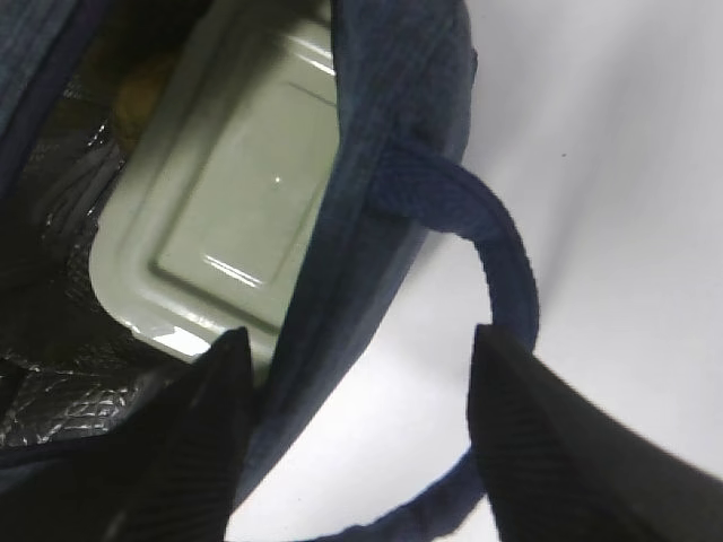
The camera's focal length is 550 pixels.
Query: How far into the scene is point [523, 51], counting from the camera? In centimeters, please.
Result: 29.2 centimeters, roughly.
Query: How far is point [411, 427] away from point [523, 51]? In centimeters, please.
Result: I get 20.8 centimeters.
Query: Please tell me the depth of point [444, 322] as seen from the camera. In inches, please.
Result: 11.7 inches from the camera.
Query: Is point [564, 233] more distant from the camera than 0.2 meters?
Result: Yes
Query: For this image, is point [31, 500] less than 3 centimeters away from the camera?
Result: No
